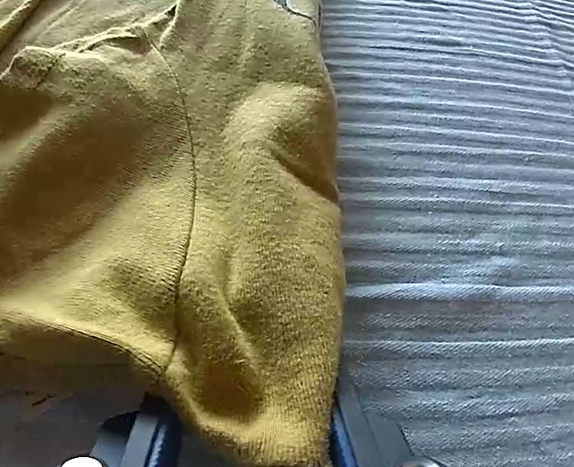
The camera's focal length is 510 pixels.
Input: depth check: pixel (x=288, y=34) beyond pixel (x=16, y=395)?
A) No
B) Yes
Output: B
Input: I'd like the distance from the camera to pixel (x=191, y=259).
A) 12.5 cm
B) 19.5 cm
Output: A
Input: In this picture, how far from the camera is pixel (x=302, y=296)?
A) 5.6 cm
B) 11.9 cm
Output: B
